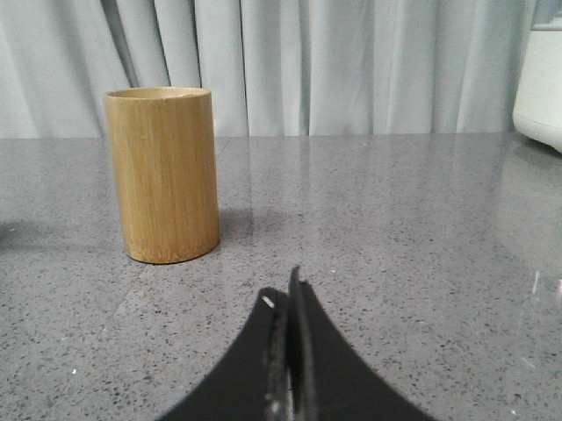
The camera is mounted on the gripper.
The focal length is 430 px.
Input: Which is closest to the camera between the white appliance and the bamboo cylinder? Reply in plain English.
Output: The bamboo cylinder is in front.
Input: Does the bamboo cylinder have a width larger than 40 millimeters?
Output: Yes
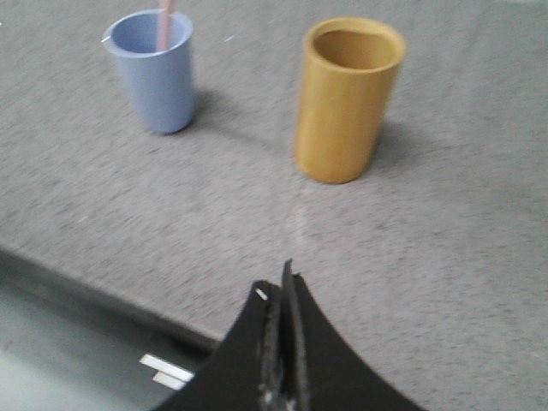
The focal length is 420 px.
Input: Which is closest to the camera between the bamboo cylinder and the blue cup? Reply in plain English.
Output: The bamboo cylinder is in front.
